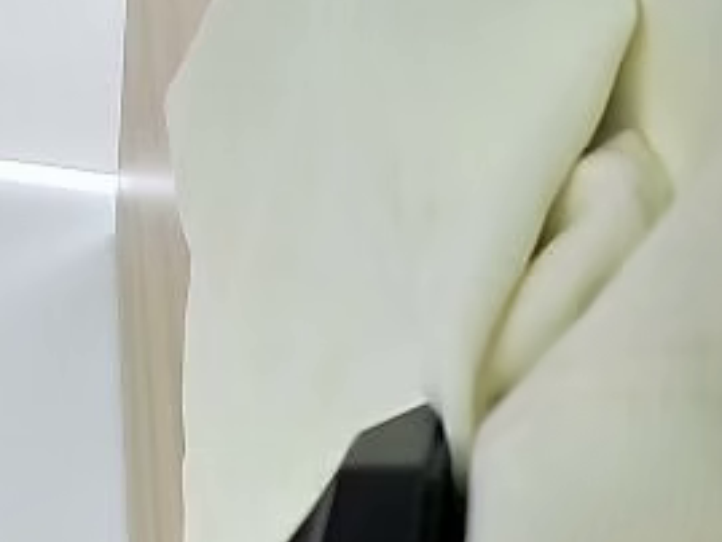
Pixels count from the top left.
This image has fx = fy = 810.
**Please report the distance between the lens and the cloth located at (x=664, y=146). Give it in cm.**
9.7 cm

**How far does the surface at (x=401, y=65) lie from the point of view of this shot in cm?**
16.6 cm

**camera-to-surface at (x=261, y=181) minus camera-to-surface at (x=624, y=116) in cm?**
13.7 cm

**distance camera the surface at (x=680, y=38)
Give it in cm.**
9.9 cm

